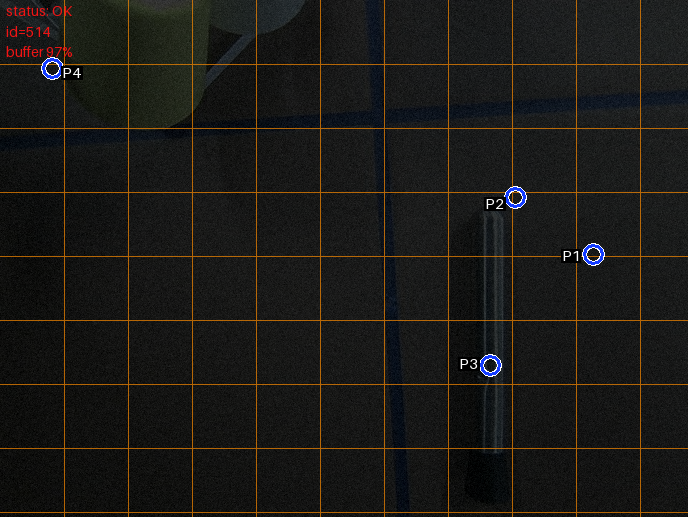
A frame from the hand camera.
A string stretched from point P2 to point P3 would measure 0.122 metres.
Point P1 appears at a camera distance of 0.367 metres.
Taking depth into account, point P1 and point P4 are 0.411 metres apart.
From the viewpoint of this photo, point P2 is 0.363 metres away.
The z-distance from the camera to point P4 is 0.352 metres.
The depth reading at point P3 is 0.358 metres.
